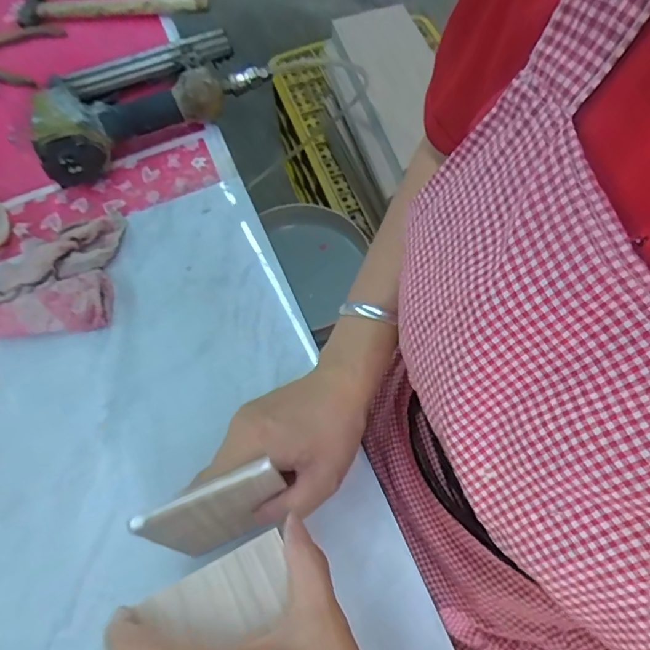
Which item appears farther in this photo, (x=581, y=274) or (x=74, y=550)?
(x=74, y=550)

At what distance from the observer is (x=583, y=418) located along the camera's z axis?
17.4 cm

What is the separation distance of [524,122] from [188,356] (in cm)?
32.1

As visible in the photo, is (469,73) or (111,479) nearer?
(469,73)

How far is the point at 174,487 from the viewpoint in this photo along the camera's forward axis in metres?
0.388

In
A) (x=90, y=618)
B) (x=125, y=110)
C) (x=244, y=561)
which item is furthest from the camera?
(x=125, y=110)

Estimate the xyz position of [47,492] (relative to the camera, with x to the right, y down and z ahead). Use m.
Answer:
(-0.221, 0.133, 0.391)

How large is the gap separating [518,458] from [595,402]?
1.50 inches

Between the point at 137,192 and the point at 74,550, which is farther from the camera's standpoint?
the point at 137,192

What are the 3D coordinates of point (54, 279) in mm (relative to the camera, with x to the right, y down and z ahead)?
(-245, -42, 444)

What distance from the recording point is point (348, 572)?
0.364m

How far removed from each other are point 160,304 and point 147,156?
193 millimetres

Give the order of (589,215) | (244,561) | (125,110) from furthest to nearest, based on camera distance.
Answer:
(125,110), (244,561), (589,215)

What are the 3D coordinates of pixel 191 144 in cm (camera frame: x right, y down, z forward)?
(-14.9, -20.1, 54.6)

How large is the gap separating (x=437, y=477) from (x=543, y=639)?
125 millimetres

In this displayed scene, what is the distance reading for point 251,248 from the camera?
481 mm

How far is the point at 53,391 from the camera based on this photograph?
425mm

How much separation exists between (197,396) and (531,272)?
302mm

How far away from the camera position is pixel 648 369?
0.164 m

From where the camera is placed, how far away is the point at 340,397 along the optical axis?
0.323 meters

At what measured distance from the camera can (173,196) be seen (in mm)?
519

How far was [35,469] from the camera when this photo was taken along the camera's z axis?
400mm

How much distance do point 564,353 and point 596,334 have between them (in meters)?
0.013
